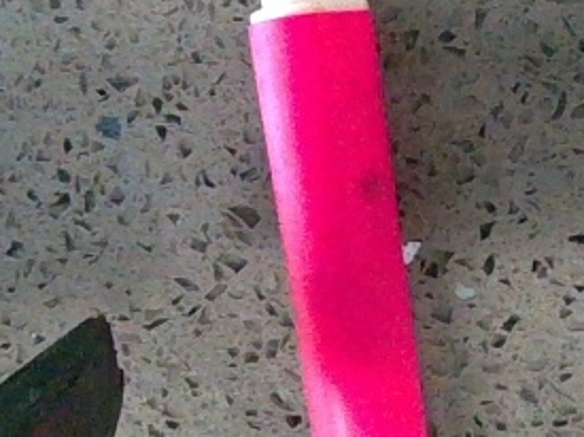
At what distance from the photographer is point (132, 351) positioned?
12.9 cm

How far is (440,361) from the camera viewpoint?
112 millimetres

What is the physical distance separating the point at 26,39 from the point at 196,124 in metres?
0.030

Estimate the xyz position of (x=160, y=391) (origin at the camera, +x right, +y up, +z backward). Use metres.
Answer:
(-0.019, -0.025, -0.129)

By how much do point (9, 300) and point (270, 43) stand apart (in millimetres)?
63

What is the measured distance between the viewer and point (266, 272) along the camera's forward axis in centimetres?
11.9

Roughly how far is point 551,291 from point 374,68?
0.036 meters

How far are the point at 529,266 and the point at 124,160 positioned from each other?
0.193 feet

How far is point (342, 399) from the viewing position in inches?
4.20

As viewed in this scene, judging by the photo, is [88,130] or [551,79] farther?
[88,130]

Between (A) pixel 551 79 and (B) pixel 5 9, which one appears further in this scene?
(B) pixel 5 9

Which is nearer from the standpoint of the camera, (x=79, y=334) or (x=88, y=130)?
(x=79, y=334)

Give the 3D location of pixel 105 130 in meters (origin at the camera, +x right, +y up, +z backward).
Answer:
(-0.027, 0.013, -0.124)

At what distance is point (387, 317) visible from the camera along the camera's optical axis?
0.344 ft

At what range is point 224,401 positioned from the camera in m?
0.125

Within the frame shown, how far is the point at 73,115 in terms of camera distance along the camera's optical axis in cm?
12.6

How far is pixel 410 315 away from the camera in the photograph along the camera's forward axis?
0.354ft

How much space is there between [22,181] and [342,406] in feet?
0.197

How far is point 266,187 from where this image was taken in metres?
0.117

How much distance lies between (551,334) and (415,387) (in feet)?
0.061

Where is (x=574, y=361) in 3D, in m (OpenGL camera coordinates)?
(0.036, -0.018, -0.105)
